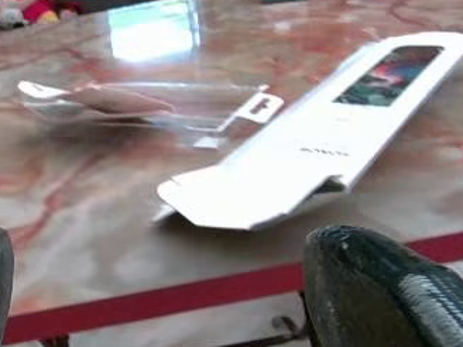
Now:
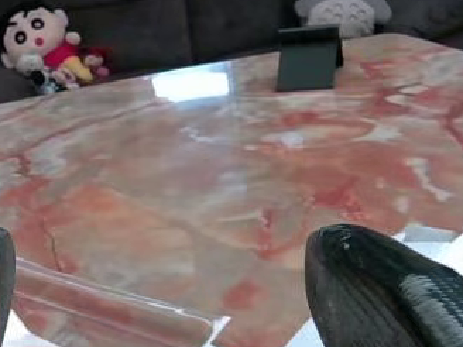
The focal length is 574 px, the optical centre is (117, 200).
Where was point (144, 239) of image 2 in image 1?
[193, 75]
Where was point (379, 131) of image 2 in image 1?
[343, 18]
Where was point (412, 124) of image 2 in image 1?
[366, 13]
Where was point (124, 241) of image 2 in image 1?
[179, 77]
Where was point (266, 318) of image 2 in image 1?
[287, 93]
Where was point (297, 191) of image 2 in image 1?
[291, 47]
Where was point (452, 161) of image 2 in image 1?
[394, 26]
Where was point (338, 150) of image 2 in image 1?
[316, 28]
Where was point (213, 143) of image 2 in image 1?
[223, 32]
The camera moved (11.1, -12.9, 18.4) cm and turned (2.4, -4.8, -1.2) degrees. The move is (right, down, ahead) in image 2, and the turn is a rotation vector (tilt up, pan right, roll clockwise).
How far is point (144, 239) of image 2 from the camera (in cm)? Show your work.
Match in image 1: (193, 75)
Lens distortion: small
With the camera's turn undone = (193, 75) rotated by (-2.4, 4.8, 1.2) degrees = (244, 100)
Shift in y = 100 - 239 = -139 px
Pixels from centre = 100 - 200 = -100 px
Depth = (focal length · move down - pixels from centre · move ahead) / shift = (574 · (-12.9) - (-100) · 18.4) / (-139) = (-7404.6 - (-1840)) / (-139) = -5564.6 / (-139) = 40.0 cm
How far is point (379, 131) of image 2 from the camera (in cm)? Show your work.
Match in image 1: (343, 18)
Lens distortion: small
With the camera's turn undone = (343, 18) rotated by (-2.4, 4.8, 1.2) degrees = (401, 43)
Shift in y = 43 - 131 = -88 px
Pixels from centre = 43 - 200 = -157 px
Depth = (focal length · move down - pixels from centre · move ahead) / shift = (574 · (-12.9) - (-157) · 18.4) / (-88) = (-7404.6 - (-2888.8)) / (-88) = -4515.8 / (-88) = 51.3 cm
